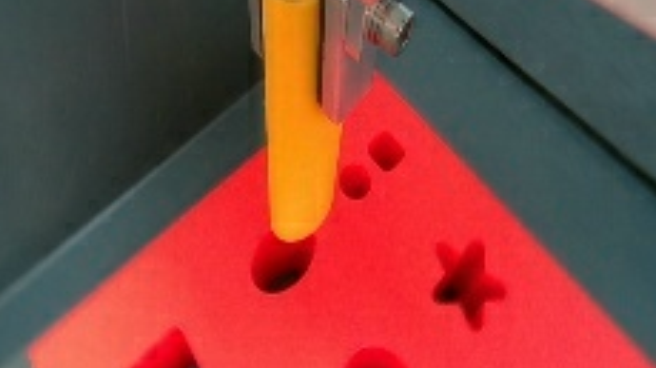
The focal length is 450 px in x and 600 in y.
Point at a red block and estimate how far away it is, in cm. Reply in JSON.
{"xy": [420, 292], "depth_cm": 22.3}
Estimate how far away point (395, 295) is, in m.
0.222
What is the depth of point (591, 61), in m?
0.316
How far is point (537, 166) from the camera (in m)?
0.314
